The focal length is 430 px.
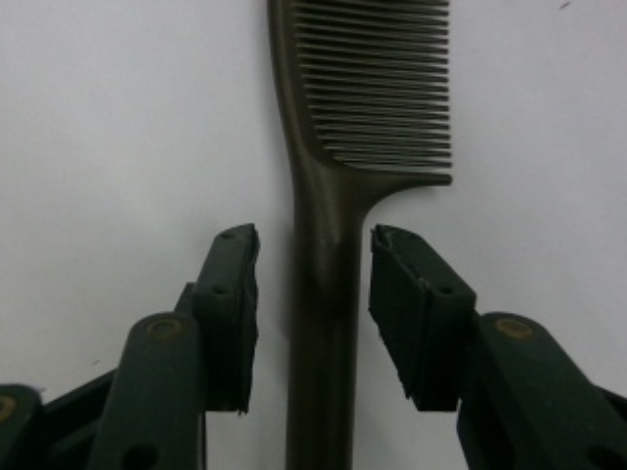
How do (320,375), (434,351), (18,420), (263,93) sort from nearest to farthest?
(18,420)
(434,351)
(320,375)
(263,93)

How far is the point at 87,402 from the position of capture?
60mm

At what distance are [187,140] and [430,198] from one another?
7.3 centimetres

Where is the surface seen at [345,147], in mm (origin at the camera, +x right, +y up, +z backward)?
(7, 20, -99)

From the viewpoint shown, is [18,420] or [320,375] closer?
[18,420]

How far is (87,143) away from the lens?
0.112 meters

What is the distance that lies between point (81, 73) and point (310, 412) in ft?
0.347

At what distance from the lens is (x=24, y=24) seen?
10.7cm

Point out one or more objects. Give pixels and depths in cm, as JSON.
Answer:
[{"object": "dark comb", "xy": [320, 196], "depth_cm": 9.7}]

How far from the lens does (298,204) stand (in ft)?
0.326

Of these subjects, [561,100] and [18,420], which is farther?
[561,100]

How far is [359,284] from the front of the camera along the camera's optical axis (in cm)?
10.2

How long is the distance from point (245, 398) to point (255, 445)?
62 millimetres

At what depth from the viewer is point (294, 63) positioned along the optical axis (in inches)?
3.77

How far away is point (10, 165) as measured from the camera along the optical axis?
0.358 ft

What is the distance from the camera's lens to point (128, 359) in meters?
0.058

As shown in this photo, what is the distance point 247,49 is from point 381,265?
0.071 metres

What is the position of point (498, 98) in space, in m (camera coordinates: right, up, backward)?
(0.055, 0.040, -0.130)
